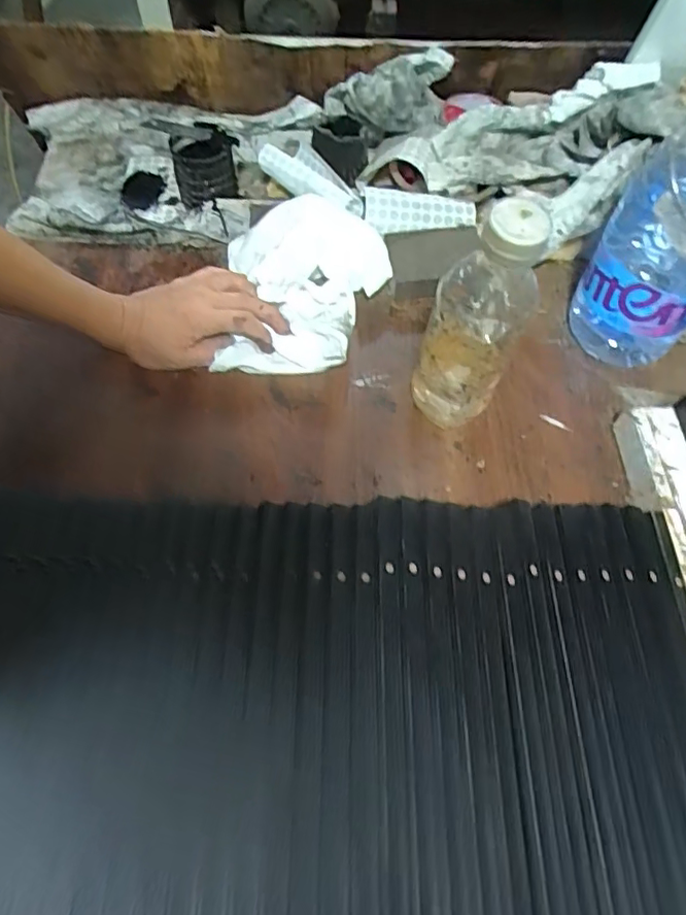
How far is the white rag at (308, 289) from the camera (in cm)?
57.2
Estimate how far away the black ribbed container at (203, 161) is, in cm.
62.9
